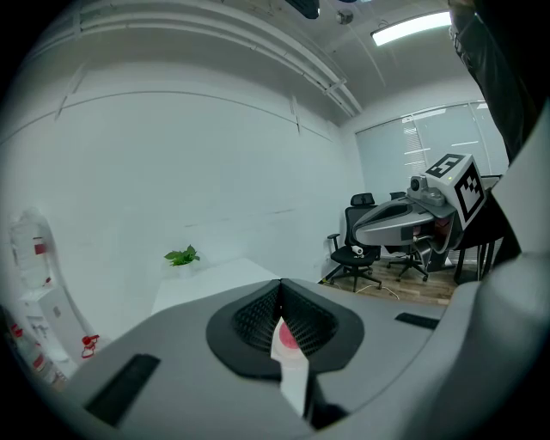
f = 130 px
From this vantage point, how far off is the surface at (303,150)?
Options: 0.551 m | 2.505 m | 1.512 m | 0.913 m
1.512 m
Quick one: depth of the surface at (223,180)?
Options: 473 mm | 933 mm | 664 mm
933 mm
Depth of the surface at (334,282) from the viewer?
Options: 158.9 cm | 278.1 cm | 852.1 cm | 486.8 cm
158.9 cm
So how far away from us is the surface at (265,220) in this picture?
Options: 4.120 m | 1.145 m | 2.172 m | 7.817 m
1.145 m
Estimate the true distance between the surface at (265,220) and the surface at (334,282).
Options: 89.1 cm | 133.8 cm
133.8 cm
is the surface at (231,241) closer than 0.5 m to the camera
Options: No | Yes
No
